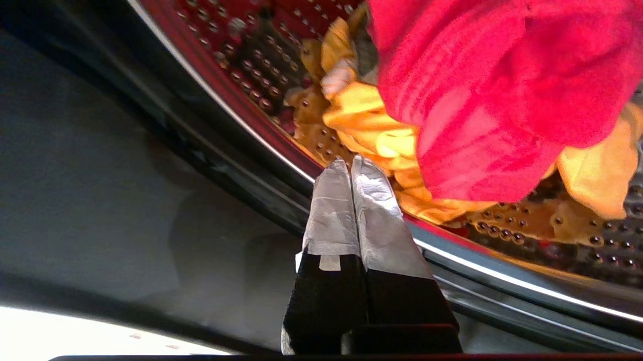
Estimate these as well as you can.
Please give distance of pixel column 354, row 82 from the red cloth at column 492, row 89. I need it in inches. Use a full sentence. The straight-line distance between pixel column 354, row 82 and the red cloth at column 492, row 89 is 3.9 inches.
